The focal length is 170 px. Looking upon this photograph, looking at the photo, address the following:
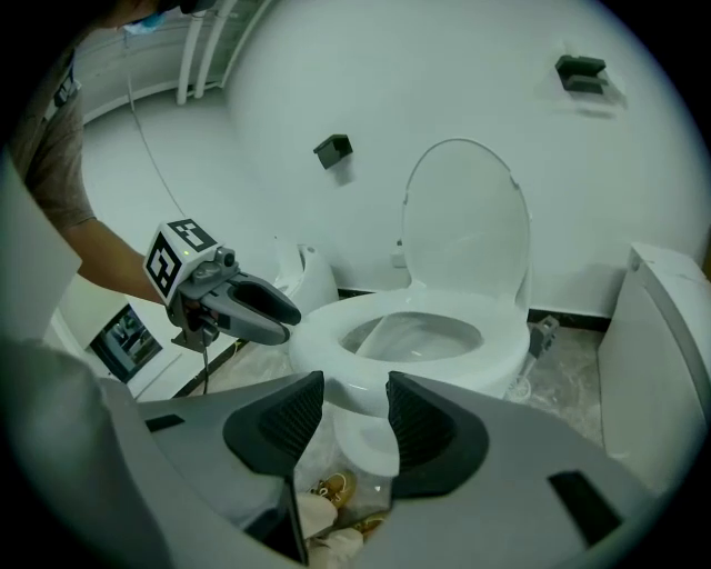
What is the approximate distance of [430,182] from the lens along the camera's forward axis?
39.1 cm

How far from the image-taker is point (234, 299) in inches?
6.61

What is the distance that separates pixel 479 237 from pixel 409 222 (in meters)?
0.207

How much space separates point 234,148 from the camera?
3.818 feet

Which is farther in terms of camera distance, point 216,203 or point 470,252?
point 216,203

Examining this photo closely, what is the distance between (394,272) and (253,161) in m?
1.691

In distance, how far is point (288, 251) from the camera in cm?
107.1

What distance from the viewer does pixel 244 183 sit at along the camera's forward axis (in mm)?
1306

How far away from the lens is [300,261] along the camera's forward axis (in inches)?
39.74

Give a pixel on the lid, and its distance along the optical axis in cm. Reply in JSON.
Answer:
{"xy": [466, 217], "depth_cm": 36.0}

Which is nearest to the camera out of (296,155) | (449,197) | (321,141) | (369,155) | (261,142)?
(449,197)

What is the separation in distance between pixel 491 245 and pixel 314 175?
1.086m

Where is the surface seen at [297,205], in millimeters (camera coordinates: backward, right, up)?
(-1264, -487, 662)

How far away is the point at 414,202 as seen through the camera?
0.447 meters

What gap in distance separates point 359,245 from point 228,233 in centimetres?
120.5

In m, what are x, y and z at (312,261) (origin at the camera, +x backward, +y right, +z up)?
(-1.034, -0.275, 0.148)

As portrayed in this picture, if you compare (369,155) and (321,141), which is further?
(321,141)

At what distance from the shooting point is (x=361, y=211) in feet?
3.117
